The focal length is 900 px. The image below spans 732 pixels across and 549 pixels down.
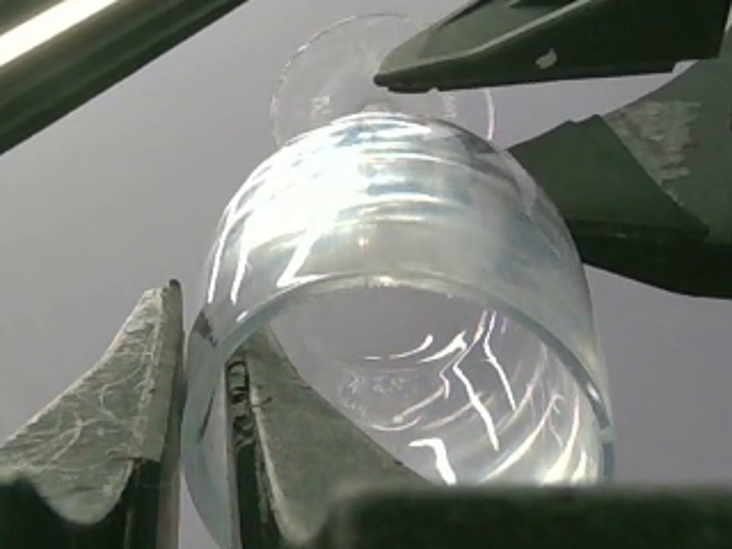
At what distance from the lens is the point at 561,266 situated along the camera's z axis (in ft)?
0.51

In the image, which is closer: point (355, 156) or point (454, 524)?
point (454, 524)

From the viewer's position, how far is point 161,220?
85.0cm

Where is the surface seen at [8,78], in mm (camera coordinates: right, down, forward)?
(-1143, -627, 2714)

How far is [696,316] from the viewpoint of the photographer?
3.052ft

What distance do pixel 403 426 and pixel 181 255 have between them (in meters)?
0.70

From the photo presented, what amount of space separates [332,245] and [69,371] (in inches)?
27.60

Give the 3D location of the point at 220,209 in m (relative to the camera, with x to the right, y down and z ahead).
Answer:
(-0.142, -0.064, 0.867)

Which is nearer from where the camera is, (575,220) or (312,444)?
(312,444)

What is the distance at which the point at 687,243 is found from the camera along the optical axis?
0.22 m

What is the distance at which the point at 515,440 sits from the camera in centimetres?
16.4

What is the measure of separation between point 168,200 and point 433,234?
2.462ft

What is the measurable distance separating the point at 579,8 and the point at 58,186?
74.0 cm

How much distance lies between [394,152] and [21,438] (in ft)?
0.29

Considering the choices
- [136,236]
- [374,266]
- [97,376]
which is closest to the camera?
[97,376]

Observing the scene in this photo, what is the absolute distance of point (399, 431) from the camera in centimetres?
16.9

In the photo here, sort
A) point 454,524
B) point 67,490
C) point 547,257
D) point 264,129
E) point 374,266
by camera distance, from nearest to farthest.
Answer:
point 454,524
point 67,490
point 374,266
point 547,257
point 264,129

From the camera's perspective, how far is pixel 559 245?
161mm

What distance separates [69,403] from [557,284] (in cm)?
8.4

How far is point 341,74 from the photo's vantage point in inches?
9.08

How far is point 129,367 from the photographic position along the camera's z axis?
11.0 cm

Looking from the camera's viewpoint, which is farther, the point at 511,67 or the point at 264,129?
the point at 264,129

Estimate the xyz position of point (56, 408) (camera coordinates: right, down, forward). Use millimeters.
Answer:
(-34, 15, 97)
